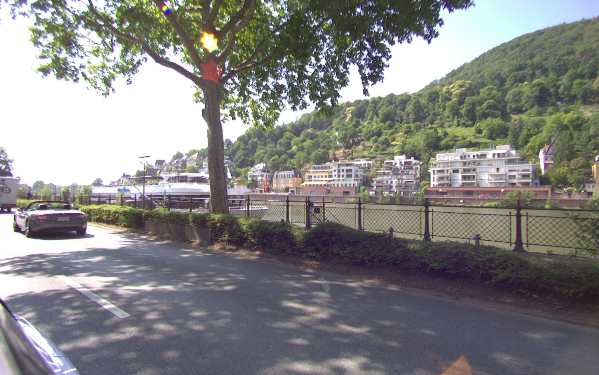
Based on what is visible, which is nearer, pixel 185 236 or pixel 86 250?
pixel 86 250

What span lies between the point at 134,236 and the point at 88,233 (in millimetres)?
1464

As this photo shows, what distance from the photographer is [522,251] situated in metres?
7.90

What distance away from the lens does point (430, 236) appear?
9.42m

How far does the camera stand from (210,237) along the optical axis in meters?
9.58

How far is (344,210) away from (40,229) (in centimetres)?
996

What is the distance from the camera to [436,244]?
918 cm

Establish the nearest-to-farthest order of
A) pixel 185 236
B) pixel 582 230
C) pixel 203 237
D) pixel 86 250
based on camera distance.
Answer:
pixel 582 230 < pixel 86 250 < pixel 203 237 < pixel 185 236

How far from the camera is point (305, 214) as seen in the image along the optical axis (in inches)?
542

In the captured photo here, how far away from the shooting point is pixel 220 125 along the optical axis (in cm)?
1240

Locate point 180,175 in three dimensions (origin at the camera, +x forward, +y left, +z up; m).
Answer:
(39.54, 14.89, 1.45)

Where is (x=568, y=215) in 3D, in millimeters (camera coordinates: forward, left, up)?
(8456, -7075, -722)

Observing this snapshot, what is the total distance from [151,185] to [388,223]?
40.3 metres

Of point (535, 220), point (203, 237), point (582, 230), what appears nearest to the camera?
point (582, 230)

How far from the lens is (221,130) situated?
1247 cm

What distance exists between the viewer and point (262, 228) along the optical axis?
8013 millimetres

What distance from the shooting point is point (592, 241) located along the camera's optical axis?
8484 millimetres

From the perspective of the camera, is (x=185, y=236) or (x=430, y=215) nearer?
(x=430, y=215)

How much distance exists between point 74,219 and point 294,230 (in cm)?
792

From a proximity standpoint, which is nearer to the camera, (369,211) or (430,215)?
(430,215)

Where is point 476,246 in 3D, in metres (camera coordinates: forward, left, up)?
(8.79, -4.85, -1.56)

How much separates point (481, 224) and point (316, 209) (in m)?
5.83

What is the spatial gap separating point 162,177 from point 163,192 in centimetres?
568
